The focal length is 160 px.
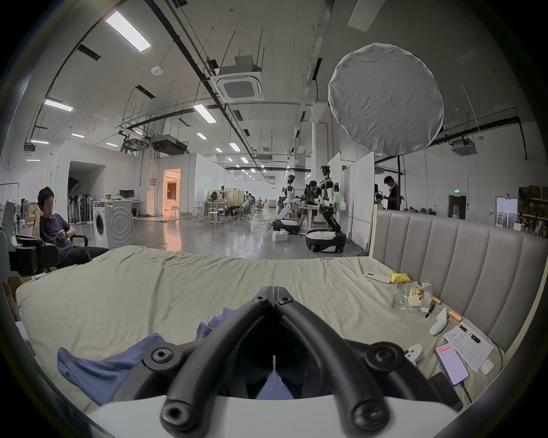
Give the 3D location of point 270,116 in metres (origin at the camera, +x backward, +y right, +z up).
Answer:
(-6.194, -0.176, 4.524)

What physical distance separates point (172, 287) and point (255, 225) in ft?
15.962

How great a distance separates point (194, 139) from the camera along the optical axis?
6777mm

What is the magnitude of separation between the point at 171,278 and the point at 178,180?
743.5 centimetres

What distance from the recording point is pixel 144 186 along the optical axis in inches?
225.95

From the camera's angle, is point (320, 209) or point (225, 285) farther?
point (320, 209)

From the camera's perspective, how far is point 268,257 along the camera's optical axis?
2.493m

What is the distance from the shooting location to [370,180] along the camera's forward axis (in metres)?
2.429

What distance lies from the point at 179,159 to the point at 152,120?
2.519 meters

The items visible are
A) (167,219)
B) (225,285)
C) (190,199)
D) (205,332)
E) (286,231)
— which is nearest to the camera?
(205,332)

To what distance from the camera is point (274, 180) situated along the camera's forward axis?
289.97 inches

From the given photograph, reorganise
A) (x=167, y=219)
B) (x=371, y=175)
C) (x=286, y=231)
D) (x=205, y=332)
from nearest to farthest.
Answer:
(x=205, y=332)
(x=371, y=175)
(x=286, y=231)
(x=167, y=219)

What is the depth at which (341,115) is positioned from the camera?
98.6 cm

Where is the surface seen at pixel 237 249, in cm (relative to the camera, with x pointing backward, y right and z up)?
(-292.5, -68.3, -55.8)

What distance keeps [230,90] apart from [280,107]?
3.564 meters

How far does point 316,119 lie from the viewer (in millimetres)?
4462

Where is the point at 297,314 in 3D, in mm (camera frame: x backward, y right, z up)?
(-73, 12, -48)

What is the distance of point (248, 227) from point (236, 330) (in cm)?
508.1

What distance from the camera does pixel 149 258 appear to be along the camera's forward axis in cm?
82.6

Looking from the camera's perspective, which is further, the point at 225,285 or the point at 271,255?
the point at 271,255

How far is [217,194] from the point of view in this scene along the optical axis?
676.4cm

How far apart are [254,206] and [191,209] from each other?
113.02 inches

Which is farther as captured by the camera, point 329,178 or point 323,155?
point 323,155
